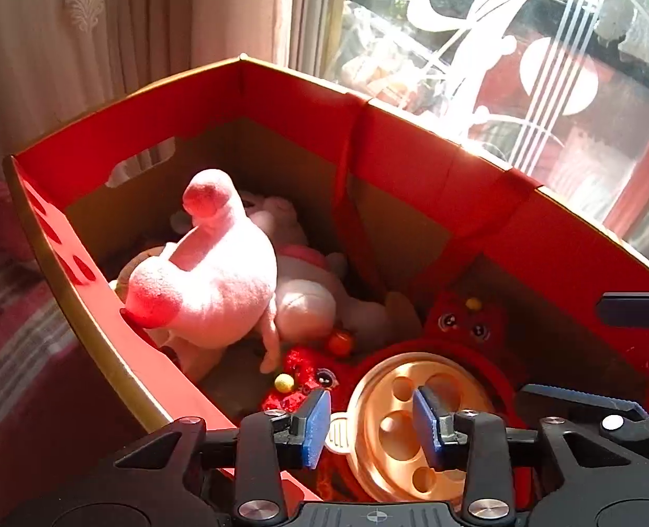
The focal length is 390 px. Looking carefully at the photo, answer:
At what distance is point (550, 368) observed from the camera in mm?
268

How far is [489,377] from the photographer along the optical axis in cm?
22.8

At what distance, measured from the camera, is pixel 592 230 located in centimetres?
21.5

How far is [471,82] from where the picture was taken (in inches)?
21.61

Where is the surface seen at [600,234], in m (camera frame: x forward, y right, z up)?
(0.211, 0.180, 0.024)

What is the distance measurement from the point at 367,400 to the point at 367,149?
20.2cm

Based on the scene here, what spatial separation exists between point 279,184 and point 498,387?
0.963 feet

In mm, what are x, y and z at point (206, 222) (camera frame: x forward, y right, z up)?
(248, -77, 28)

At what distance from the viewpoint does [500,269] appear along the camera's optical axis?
0.904ft

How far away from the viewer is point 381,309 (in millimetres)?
348

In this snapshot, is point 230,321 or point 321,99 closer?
point 230,321

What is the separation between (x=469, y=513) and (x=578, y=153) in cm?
59.2

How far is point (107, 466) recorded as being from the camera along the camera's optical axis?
66mm

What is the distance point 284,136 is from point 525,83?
38.0 cm

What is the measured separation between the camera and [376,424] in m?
0.202

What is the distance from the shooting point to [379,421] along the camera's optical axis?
20.4 cm

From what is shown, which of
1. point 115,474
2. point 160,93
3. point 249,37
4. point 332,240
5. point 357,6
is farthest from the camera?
point 357,6

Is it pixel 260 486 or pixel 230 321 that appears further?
pixel 230 321

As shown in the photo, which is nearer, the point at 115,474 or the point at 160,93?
the point at 115,474

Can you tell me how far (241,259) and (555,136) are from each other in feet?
1.659

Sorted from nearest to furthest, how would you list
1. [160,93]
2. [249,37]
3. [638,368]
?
1. [638,368]
2. [160,93]
3. [249,37]

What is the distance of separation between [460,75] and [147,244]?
51.6cm

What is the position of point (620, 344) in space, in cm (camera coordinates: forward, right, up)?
(21.9, 21.2, -5.4)
